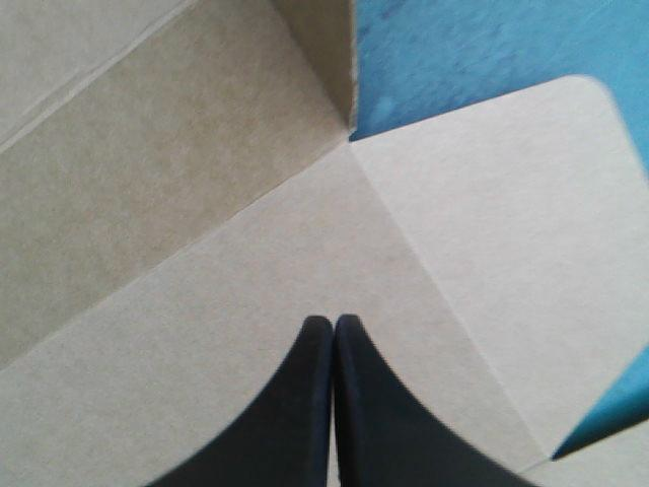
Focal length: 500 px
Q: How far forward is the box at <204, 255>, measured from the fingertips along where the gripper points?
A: approximately 96 millimeters
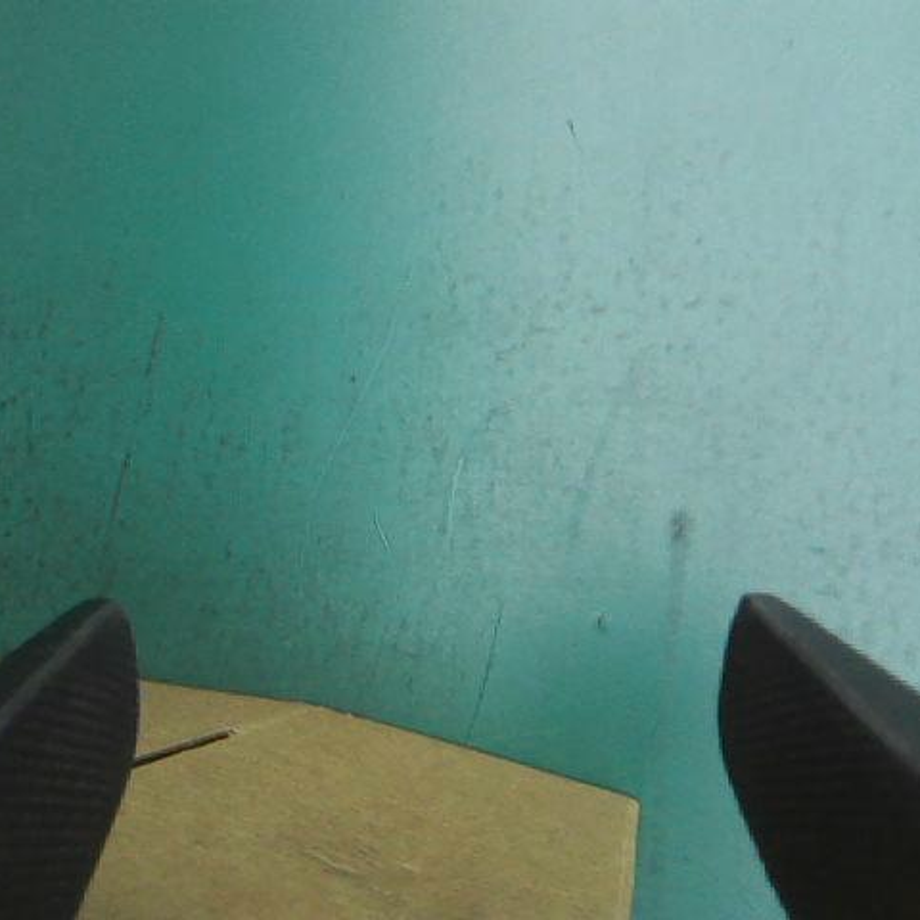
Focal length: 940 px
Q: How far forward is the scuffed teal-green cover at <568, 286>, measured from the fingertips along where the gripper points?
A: approximately 209 millimeters
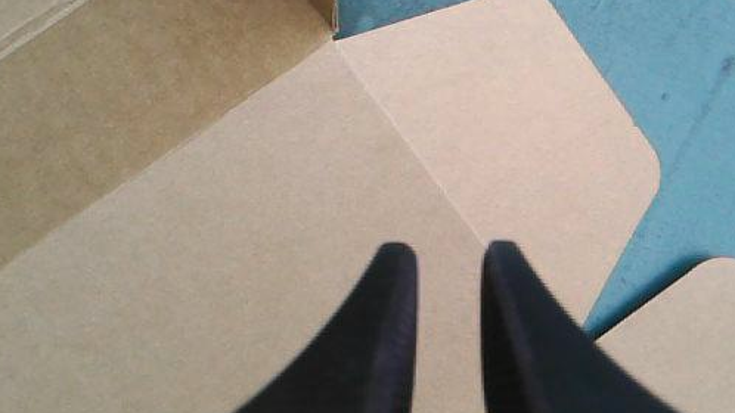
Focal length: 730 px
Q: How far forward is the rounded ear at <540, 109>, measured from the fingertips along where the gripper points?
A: approximately 234 millimeters
